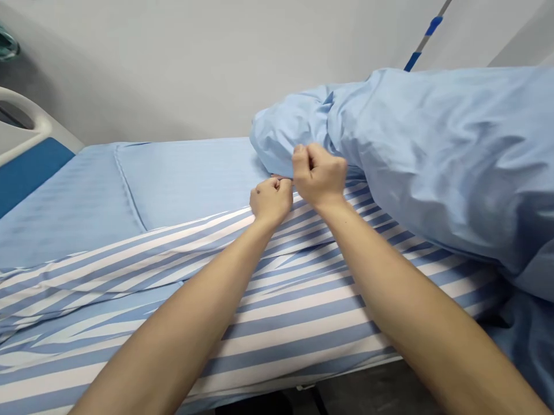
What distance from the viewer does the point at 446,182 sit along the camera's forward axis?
0.200m

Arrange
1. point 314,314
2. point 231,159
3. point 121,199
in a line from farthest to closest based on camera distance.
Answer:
point 231,159 > point 121,199 > point 314,314

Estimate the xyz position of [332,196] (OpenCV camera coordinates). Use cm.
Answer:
(6.8, -1.8, 22.6)

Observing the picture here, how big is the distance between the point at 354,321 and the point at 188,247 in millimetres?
262

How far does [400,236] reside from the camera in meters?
0.316

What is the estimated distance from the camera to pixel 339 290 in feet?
0.764

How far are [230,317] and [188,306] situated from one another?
46mm

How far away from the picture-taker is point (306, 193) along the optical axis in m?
0.228

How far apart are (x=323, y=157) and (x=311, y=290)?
0.224m

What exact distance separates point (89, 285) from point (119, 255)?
0.079m

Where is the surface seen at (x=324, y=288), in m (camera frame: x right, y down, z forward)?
(0.061, 0.140, 0.239)

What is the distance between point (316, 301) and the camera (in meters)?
0.220

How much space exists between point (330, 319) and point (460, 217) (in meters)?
0.203

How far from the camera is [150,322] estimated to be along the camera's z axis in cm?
14.2

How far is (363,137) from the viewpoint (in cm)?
26.6

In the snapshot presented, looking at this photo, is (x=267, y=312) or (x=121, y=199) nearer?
(x=267, y=312)

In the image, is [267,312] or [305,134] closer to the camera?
[267,312]

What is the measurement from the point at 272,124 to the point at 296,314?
0.467 m

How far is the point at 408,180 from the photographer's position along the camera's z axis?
225 mm

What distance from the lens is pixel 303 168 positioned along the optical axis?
0.216 m

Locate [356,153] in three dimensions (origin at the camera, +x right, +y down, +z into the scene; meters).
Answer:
(0.126, -0.114, 0.291)

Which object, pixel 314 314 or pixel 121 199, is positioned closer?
pixel 314 314

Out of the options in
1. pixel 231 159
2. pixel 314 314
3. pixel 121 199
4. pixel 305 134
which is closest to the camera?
pixel 314 314
